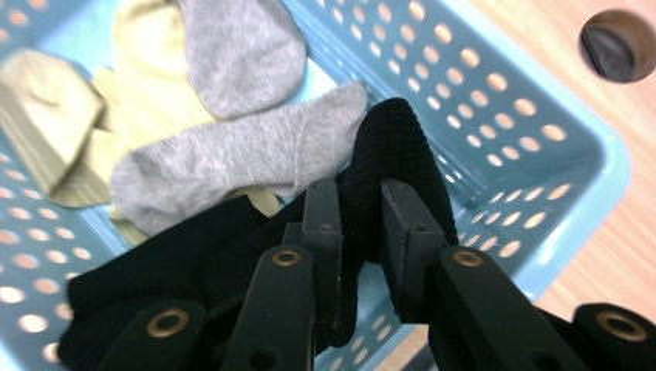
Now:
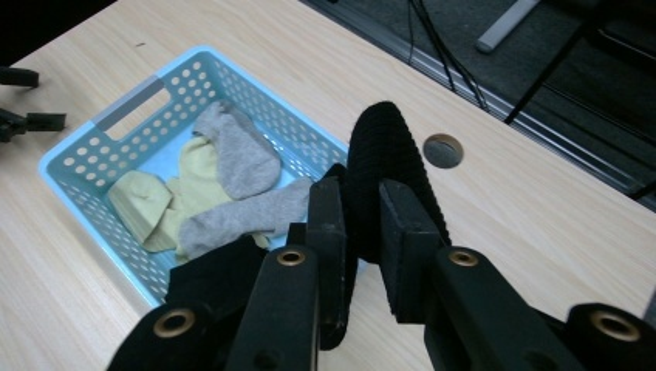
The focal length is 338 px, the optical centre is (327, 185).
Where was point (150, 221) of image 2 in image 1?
[62, 152]
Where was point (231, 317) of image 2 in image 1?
on the gripper
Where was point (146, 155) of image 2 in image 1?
[50, 19]
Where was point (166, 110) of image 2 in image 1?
out of view
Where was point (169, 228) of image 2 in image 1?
[100, 164]
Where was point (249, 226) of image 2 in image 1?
[245, 176]
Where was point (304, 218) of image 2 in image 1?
[347, 164]
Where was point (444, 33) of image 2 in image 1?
out of view
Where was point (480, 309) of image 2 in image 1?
on the gripper
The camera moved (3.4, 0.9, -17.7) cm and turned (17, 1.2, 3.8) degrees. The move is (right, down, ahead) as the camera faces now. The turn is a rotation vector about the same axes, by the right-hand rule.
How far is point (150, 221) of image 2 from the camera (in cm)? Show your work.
Match in image 1: (62, 152)
Lens distortion: small
With the camera's turn undone = (62, 152) rotated by (-17, -1.2, -3.8) degrees = (46, 272)
Parallax in x = 46 - 150 = -104 px
Pixels from centre = 46 - 327 = -281 px
Depth = (focal length * move right - pixels from centre * move ahead) / parallax = (338 * 3.4 - (-281) * (-17.7)) / (-104) = (1149.2 - 4973.7) / (-104) = -3824.5 / (-104) = 36.8 cm
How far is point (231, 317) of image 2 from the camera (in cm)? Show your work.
Match in image 1: it moves with the camera, so can't triangulate
Depth ~ 6.5 cm
